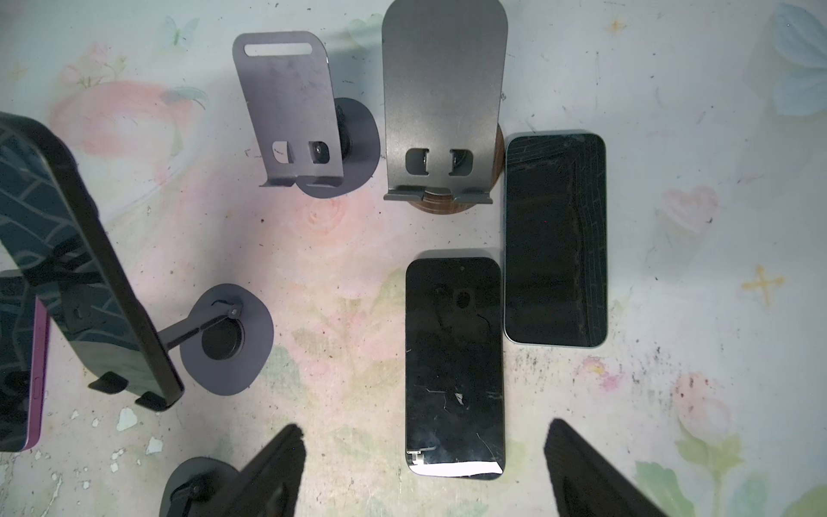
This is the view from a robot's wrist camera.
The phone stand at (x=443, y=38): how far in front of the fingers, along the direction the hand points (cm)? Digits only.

13.2

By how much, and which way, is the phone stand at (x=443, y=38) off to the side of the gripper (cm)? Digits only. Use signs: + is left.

-1.5

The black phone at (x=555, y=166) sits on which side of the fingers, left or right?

right

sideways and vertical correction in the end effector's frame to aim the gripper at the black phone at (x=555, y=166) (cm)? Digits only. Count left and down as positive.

-10.5, -5.4

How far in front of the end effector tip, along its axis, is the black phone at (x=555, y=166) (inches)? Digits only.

6.5

